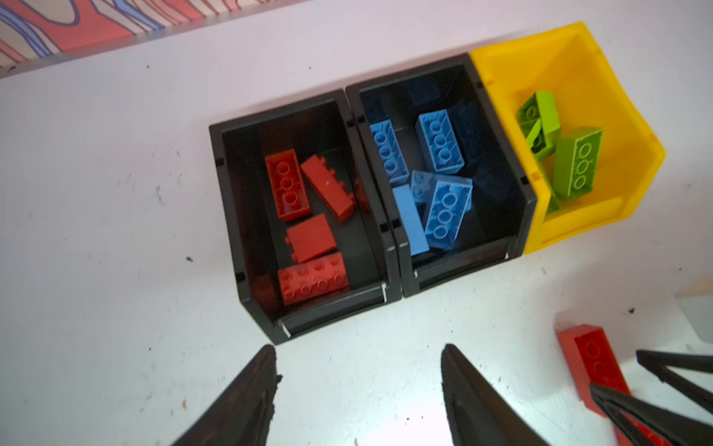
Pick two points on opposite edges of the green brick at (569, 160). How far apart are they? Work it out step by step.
Real span ≈ 4.4 cm
Edges: (555, 158), (596, 166)
Span in the image = √((596 - 555)² + (166 - 158)²) = 42 px
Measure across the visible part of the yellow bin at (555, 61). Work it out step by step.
Real span ≈ 18.2 cm
Edges: (548, 31), (601, 225)
Span in the image = √((601 - 548)² + (225 - 31)²) = 201 px
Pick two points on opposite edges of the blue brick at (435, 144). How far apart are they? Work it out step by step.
Real span ≈ 3.8 cm
Edges: (421, 149), (455, 138)
Span in the image = √((455 - 421)² + (149 - 138)²) = 36 px
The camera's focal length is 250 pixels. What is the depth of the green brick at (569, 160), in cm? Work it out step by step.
Distance from the camera = focal length × real span / span in the image = 250 × 4.4 / 42 = 26.2 cm
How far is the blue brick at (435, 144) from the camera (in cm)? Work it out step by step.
Distance from the camera = focal length × real span / span in the image = 250 × 3.8 / 36 = 26.4 cm
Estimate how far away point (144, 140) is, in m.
0.30
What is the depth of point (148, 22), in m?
0.34
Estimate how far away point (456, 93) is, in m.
0.25
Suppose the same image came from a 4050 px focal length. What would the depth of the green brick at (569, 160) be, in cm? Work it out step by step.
Distance from the camera = focal length × real span / span in the image = 4050 × 4.4 / 42 = 424.3 cm
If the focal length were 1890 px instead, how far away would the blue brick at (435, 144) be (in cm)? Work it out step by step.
Distance from the camera = focal length × real span / span in the image = 1890 × 3.8 / 36 = 199.5 cm
